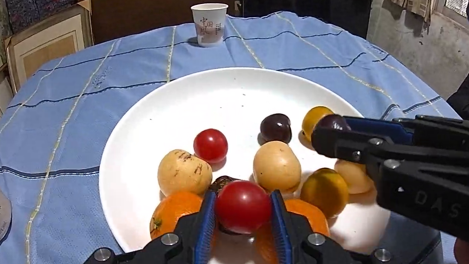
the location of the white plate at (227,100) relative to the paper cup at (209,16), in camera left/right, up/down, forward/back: 4.4 cm right, 18.7 cm down and 10.6 cm back
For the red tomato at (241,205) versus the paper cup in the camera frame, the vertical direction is down.
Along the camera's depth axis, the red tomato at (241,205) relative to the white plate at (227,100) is closer.
